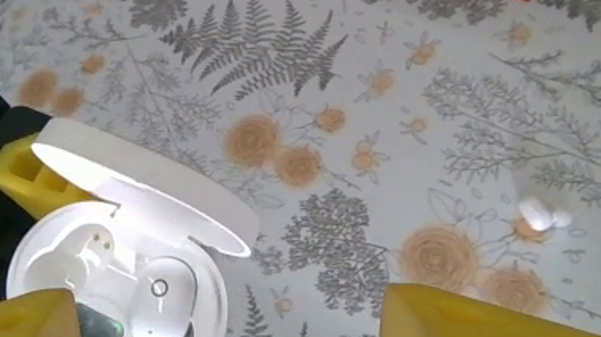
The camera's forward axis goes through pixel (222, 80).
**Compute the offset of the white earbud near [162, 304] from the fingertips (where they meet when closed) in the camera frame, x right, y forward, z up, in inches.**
(-0.6, 2.1, -0.7)

